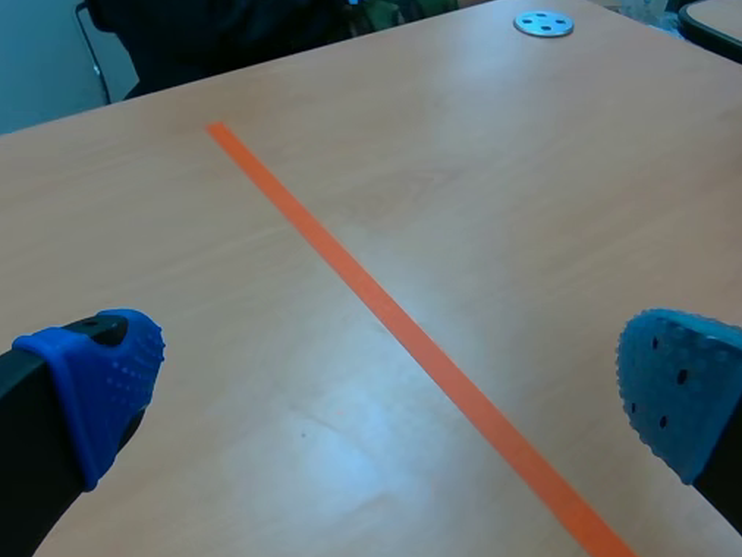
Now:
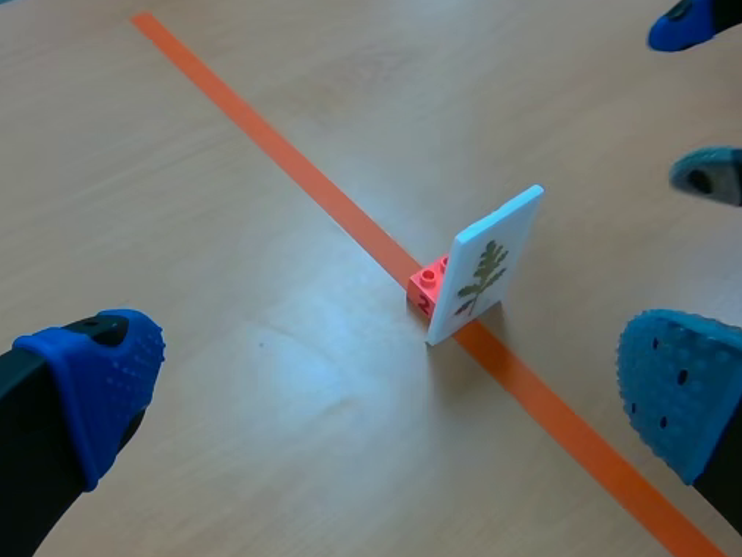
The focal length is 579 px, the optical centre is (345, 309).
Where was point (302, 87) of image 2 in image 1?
[356, 196]
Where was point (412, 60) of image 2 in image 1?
[458, 178]
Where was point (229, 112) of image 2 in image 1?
[287, 214]
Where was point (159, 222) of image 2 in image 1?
[215, 310]
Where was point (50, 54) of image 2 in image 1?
[132, 154]
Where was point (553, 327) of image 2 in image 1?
[588, 439]
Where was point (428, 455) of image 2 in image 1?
out of view
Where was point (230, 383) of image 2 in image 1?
[271, 470]
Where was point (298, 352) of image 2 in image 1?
[337, 445]
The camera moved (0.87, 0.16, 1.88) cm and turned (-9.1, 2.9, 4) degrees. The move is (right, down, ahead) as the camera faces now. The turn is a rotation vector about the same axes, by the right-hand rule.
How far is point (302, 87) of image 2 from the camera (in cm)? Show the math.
Match in image 1: (356, 196)
Lens distortion: small
With the camera's turn undone = (356, 196) rotated by (9.1, -2.9, -4) degrees = (315, 97)
Disparity in x = 315 - 302 = 13 px
Pixels from centre = 315 - 345 = -30 px
Depth = (focal length * move right - pixels from centre * move ahead) / disparity = (579 * 0.87 - (-30) * 1.88) / 13 = (503.73 - (-56.4)) / 13 = 560.13 / 13 = 43.1 cm
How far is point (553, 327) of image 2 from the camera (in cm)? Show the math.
Match in image 1: (588, 439)
Lens distortion: small
With the camera's turn undone = (588, 439) rotated by (9.1, -2.9, -4) degrees = (555, 328)
Disparity in x = 555 - 553 = 2 px, too small to triangulate
Depth by eye ≈ 33.1 cm
